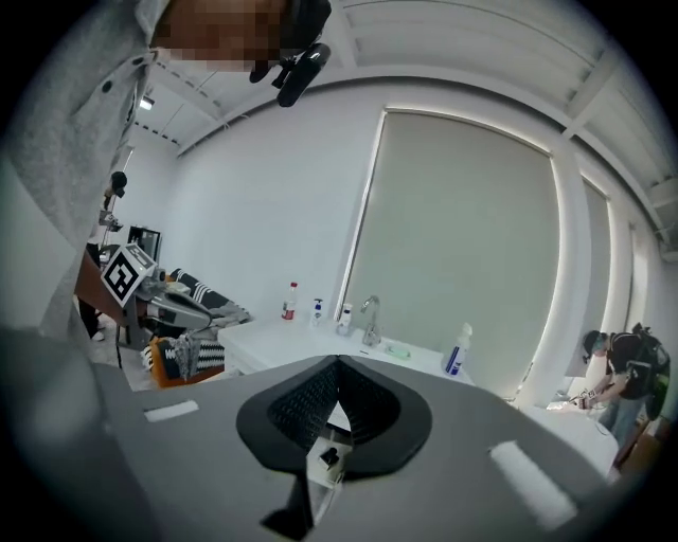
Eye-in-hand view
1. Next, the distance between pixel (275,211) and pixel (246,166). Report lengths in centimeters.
about 63.3 centimeters
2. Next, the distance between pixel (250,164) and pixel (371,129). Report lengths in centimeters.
about 98.0 centimeters
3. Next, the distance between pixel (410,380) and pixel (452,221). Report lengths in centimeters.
about 93.0 centimeters
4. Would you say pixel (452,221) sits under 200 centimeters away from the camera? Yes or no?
yes
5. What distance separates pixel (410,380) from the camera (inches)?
about 2.6 inches
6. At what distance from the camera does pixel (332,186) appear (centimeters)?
about 86.6 centimeters
